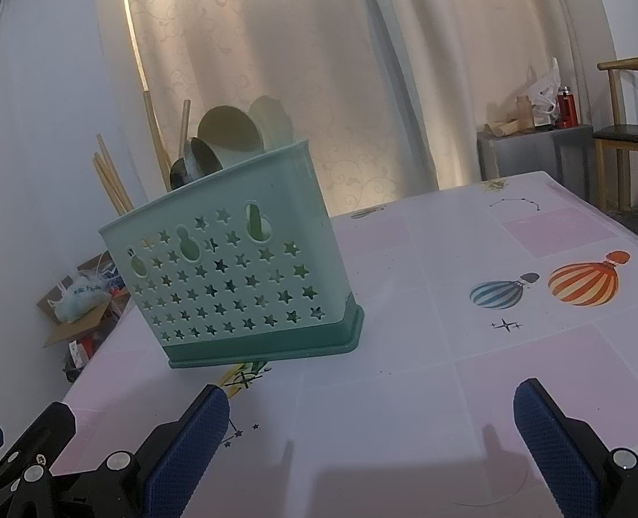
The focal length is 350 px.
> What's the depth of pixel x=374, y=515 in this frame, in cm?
12.5 cm, roughly.
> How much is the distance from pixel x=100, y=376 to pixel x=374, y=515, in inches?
It's about 13.8 in.
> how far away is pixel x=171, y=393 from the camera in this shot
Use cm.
Its depth is about 26.7 cm.
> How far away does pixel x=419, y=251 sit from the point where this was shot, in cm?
The depth is 35.3 cm.
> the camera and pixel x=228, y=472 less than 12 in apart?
Yes.
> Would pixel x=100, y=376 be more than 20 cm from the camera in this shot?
Yes.
